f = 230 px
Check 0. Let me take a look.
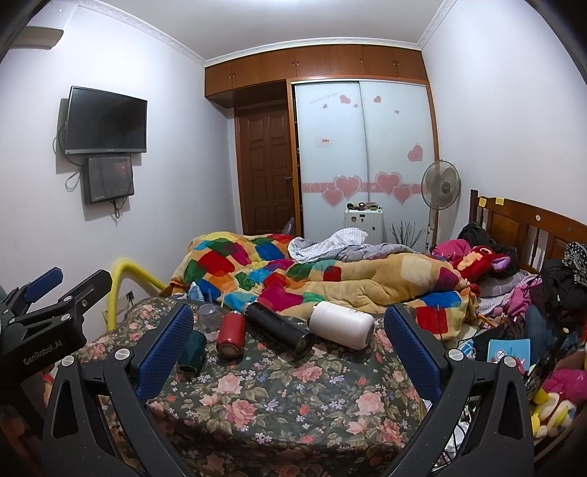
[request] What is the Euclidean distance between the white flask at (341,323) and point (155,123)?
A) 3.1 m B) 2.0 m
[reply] B) 2.0 m
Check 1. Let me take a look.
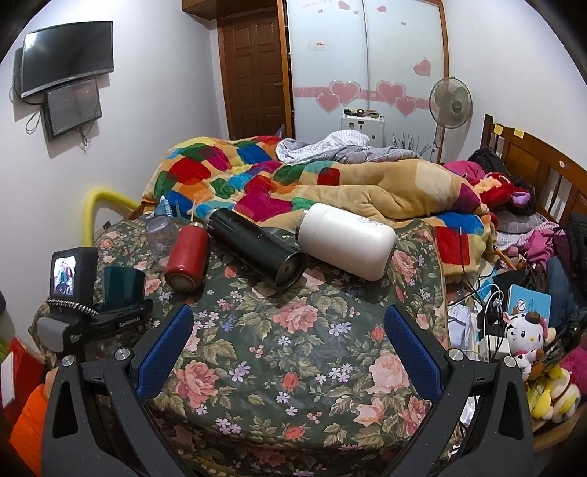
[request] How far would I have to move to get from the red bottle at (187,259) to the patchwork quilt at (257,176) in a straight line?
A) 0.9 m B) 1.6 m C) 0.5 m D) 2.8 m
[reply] C) 0.5 m
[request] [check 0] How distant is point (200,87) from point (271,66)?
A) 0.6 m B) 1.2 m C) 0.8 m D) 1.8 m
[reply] C) 0.8 m
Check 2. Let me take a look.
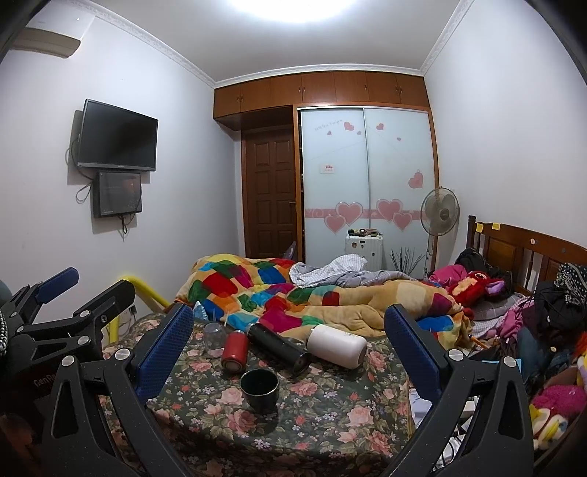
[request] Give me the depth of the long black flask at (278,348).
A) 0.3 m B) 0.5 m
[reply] B) 0.5 m
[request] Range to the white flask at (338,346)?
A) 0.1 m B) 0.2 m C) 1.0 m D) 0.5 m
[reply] D) 0.5 m
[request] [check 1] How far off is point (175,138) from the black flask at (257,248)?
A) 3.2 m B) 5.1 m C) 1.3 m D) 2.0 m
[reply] D) 2.0 m
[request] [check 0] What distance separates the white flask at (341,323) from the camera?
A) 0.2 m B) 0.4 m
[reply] B) 0.4 m
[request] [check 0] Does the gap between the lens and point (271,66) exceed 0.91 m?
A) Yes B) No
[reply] A) Yes
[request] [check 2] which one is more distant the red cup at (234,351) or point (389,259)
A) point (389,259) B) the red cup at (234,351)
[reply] A) point (389,259)
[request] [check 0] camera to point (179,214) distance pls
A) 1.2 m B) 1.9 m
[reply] B) 1.9 m
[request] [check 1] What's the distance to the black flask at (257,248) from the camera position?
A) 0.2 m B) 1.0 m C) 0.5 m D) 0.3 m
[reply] D) 0.3 m
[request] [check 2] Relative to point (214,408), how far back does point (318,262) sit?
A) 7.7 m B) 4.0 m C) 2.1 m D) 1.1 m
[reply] C) 2.1 m
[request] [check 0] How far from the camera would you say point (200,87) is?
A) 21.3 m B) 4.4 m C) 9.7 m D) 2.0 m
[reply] D) 2.0 m
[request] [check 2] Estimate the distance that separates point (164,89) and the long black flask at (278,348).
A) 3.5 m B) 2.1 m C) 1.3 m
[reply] B) 2.1 m
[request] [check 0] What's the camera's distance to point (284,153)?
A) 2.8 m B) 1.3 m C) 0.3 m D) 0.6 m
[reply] A) 2.8 m
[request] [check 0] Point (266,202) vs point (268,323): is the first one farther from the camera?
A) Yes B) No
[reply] A) Yes
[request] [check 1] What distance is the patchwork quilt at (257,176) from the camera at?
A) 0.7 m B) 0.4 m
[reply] A) 0.7 m
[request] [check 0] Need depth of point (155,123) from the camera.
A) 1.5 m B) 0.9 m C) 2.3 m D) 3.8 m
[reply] A) 1.5 m
